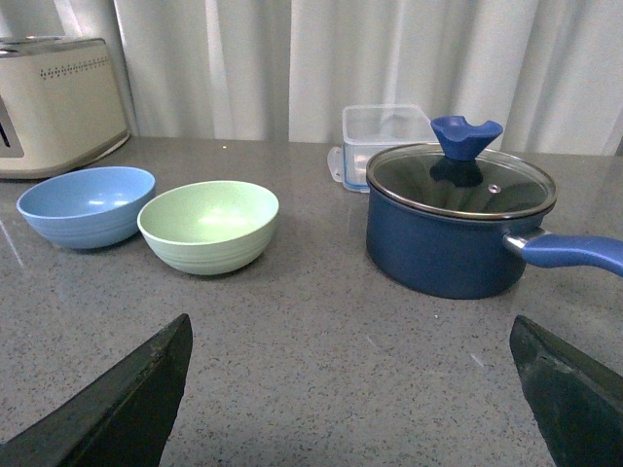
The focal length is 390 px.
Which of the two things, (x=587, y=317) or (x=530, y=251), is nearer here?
(x=530, y=251)

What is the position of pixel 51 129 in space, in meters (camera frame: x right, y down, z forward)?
(-0.380, -0.158, 0.559)

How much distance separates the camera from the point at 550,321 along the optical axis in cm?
32.4

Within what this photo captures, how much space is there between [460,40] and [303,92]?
28.3 cm

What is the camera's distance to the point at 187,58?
2.342 ft

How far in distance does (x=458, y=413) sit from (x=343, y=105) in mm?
601

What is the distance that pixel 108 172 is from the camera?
479mm

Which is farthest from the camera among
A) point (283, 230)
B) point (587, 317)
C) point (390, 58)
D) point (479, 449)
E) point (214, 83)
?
point (214, 83)

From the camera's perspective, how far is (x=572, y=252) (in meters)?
0.262

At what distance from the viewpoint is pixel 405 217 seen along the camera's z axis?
1.068 feet

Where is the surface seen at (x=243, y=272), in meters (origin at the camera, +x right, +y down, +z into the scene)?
(-0.067, 0.034, 0.384)

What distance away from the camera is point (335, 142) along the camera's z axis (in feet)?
2.493

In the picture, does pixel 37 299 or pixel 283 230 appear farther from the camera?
pixel 283 230

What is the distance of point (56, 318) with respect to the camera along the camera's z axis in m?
0.328

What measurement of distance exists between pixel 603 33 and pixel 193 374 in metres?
0.760

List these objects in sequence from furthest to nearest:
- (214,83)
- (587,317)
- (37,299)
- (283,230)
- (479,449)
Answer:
(214,83), (283,230), (37,299), (587,317), (479,449)

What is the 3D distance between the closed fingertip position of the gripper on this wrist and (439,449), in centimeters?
17.8

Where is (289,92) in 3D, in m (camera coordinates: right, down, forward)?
(-0.042, -0.271, 0.722)

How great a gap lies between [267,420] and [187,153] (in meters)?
0.571

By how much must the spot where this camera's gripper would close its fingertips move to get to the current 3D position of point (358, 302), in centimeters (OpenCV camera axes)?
(3.4, 3.4, 24.5)

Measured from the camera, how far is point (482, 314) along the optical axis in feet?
1.084

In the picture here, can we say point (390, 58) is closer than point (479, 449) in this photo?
No

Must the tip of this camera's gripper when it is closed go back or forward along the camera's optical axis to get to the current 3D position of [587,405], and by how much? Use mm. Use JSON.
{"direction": "back", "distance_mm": 25}

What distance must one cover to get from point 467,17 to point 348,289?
537mm

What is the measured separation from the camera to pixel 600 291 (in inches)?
14.10

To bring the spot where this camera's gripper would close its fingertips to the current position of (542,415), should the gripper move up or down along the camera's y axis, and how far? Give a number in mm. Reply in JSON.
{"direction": "down", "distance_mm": 18}

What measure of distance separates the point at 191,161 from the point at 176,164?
0.027 metres
